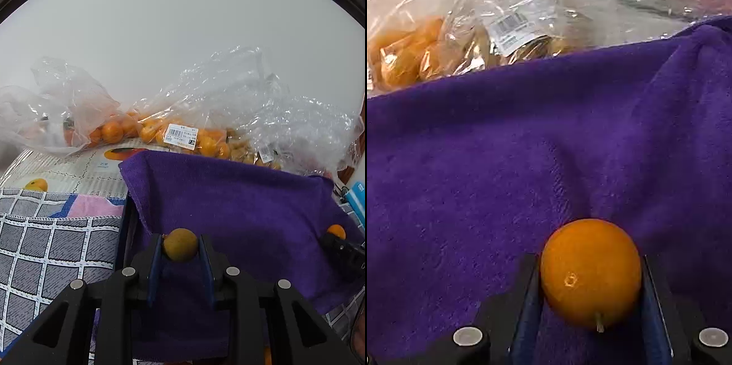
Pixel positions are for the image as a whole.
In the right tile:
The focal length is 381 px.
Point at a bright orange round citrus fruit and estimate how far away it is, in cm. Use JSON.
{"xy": [591, 272], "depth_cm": 9.9}
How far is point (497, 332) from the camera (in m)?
0.078
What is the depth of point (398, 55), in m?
0.265
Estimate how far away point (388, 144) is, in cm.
22.0
